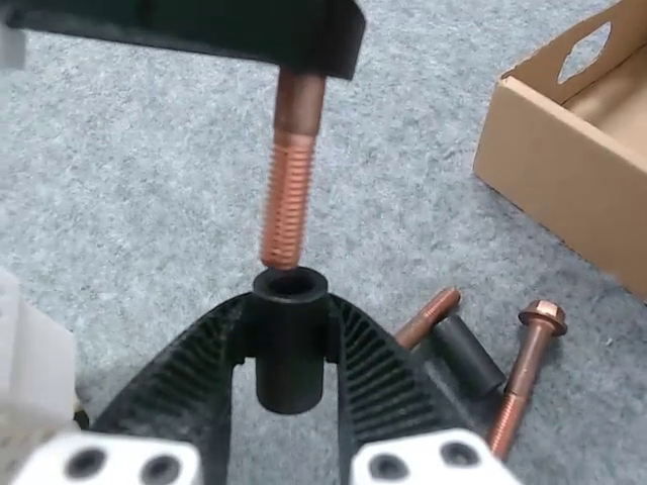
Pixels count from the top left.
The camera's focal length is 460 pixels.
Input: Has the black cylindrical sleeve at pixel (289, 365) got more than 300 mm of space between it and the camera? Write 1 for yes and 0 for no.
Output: 0
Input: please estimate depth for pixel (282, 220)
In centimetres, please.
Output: Around 11.5 cm.
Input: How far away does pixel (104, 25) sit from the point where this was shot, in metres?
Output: Around 0.085 m.
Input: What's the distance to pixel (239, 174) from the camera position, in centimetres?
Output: Around 28.9 cm.
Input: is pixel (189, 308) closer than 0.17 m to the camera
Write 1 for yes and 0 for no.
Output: 0
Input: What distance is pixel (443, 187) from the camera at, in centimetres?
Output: Around 26.0 cm.
